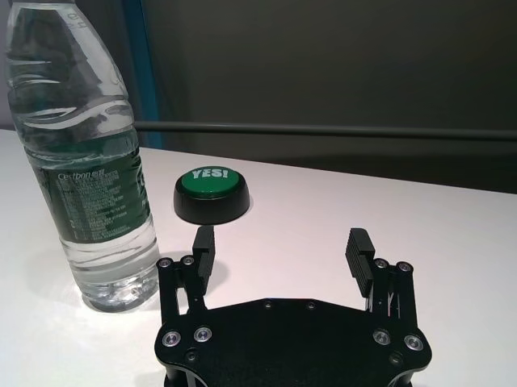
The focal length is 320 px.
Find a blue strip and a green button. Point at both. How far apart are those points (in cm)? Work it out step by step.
Blue strip: at (146, 96), depth: about 92.2 cm
Green button: at (207, 181), depth: about 35.2 cm
Difference across the image: about 38.8 cm
Depth difference = 92.2 - 35.2 = 57.0 cm
Distance = sqrt(difference across the image^2 + depth difference^2) = sqrt(38.8^2 + 57.0^2) = 69.0 cm
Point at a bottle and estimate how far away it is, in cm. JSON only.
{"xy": [70, 108], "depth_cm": 17.3}
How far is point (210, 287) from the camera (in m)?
0.268
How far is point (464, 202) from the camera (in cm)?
37.7
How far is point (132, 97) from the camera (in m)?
0.899
